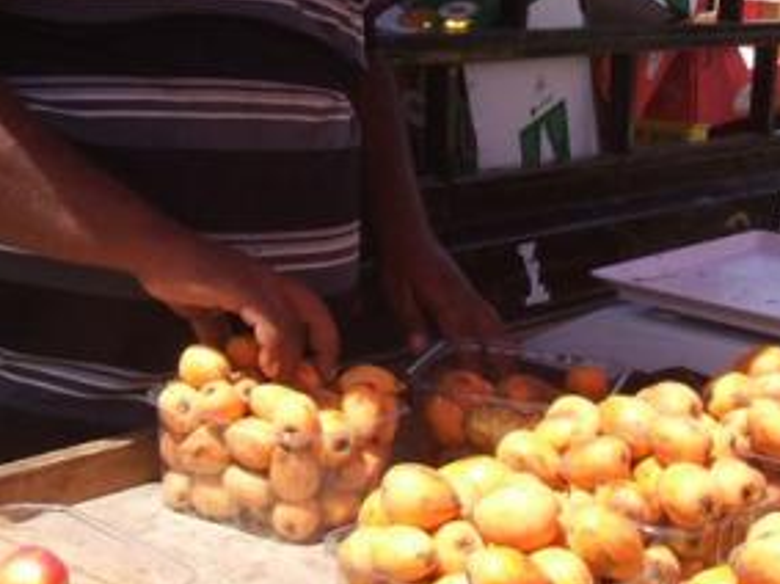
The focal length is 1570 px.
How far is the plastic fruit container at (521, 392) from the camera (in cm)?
241.2
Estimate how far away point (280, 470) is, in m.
2.14
